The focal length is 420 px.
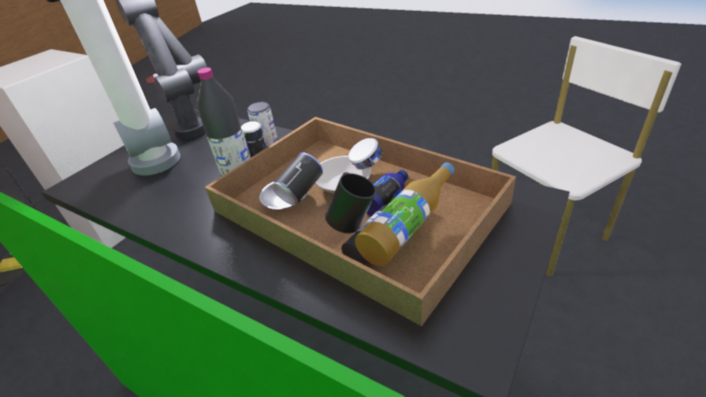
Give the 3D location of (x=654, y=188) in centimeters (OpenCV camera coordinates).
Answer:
(160.4, -5.2, 222.6)

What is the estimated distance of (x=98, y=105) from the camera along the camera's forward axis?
2.031m

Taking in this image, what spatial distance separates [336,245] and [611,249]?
1.601 m

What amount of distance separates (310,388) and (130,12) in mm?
1159

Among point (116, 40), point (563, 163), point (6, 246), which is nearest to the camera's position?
point (116, 40)

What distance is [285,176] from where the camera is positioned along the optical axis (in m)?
0.953

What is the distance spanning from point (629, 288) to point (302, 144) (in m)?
1.504

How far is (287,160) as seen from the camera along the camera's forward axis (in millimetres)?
1192

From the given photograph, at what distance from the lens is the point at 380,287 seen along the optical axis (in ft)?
2.454

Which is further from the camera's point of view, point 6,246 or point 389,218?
point 6,246

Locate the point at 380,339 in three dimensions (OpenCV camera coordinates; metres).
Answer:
(0.048, 0.244, 0.721)

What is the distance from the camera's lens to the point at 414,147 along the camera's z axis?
1.054m

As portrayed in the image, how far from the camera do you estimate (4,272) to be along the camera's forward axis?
218.8cm

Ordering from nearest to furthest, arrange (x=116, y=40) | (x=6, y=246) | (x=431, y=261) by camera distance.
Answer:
(x=431, y=261) < (x=116, y=40) < (x=6, y=246)

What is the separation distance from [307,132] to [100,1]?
0.583 metres

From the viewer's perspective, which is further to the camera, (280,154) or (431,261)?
(280,154)

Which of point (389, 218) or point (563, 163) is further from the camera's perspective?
point (563, 163)

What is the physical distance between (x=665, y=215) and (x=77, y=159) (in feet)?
9.436

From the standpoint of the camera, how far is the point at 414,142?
2830 millimetres

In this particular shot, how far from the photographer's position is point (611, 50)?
1622 millimetres

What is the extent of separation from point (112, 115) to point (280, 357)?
2010 millimetres

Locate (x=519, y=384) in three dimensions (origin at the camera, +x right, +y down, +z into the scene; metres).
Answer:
(0.592, 0.659, 1.485)

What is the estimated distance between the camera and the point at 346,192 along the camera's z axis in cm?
79.1
